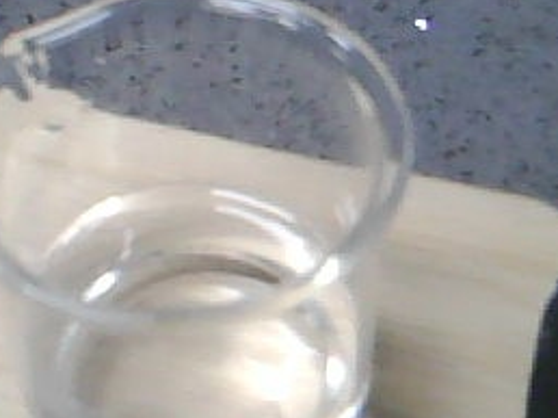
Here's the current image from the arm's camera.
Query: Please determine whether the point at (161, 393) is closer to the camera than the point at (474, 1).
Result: yes
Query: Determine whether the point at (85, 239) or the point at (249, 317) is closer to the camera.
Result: the point at (249, 317)
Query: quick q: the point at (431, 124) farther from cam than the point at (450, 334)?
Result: yes
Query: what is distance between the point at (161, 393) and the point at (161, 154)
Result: 5.7 centimetres
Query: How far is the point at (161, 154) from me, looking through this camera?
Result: 18.5 centimetres
